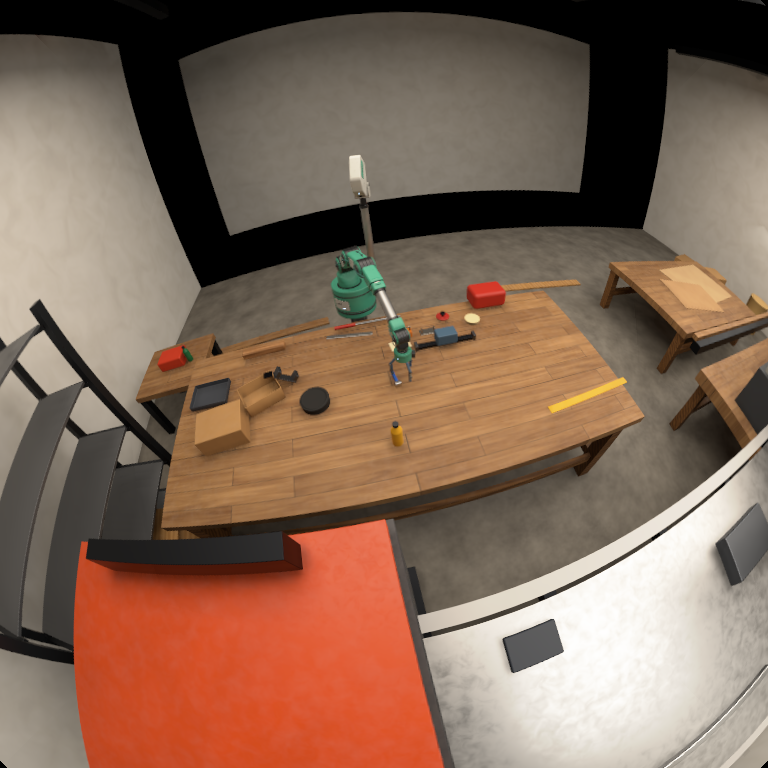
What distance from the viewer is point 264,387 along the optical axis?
206.3 centimetres

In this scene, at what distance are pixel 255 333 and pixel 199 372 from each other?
69.27 inches

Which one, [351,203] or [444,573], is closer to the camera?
[444,573]

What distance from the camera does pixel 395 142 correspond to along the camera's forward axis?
603.4 centimetres

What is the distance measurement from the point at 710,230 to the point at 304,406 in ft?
26.386

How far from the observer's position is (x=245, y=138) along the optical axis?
206.93 inches

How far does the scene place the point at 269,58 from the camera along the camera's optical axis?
3.976m

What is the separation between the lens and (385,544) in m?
0.736

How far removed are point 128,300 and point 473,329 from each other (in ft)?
12.618

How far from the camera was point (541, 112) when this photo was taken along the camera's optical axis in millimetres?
5552

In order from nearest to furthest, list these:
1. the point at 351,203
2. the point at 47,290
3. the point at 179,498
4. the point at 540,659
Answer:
1. the point at 540,659
2. the point at 179,498
3. the point at 47,290
4. the point at 351,203

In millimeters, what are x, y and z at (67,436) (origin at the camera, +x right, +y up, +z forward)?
(-2717, -451, 1808)

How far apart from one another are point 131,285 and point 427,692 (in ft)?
14.913

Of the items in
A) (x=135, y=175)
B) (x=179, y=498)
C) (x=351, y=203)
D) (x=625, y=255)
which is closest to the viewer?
(x=179, y=498)

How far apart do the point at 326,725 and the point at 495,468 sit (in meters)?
1.345

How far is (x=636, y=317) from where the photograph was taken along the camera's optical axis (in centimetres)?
343.5

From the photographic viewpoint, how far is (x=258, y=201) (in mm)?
6466

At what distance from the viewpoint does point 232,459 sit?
171.7 centimetres

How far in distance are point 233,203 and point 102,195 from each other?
4.536 meters

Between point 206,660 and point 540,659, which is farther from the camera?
point 540,659

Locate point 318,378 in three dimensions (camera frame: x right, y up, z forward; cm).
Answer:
(-42.4, 3.6, 207.1)

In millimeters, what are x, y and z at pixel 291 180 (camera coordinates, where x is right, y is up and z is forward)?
(-2145, 4718, 6285)

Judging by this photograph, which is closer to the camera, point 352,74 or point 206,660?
point 206,660
